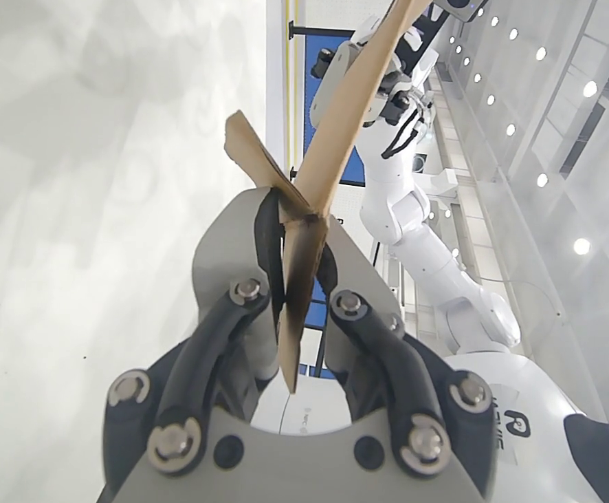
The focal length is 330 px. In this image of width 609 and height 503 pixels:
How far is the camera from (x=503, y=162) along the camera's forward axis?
5548 mm

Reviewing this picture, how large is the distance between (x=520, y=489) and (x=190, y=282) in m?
0.495

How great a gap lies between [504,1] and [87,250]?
801.6 centimetres

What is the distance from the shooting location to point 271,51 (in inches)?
92.95

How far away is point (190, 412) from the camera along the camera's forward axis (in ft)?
0.215

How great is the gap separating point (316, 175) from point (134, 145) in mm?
256

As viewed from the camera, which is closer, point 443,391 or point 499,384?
point 443,391

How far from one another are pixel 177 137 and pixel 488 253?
5.907 m

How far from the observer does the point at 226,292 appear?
9.1cm

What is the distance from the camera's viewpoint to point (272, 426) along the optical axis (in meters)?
0.556

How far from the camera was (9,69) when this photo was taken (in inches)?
6.80

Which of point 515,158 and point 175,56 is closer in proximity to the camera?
point 175,56

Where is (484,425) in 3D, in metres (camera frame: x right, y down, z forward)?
(0.037, 0.035, 0.068)

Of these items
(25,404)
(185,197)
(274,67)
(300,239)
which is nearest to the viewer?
(300,239)

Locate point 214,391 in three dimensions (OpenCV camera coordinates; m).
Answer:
(-0.019, 0.029, 0.072)

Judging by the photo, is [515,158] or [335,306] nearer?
[335,306]

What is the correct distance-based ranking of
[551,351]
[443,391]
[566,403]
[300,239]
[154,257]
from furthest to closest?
1. [551,351]
2. [566,403]
3. [154,257]
4. [300,239]
5. [443,391]

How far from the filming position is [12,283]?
0.211 m

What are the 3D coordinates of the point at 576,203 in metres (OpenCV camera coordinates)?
(3.646, -0.631, 4.229)

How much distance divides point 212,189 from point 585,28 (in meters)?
6.132

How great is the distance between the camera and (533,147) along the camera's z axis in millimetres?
4904

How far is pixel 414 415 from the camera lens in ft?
0.215

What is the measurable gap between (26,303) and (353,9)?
3058 millimetres
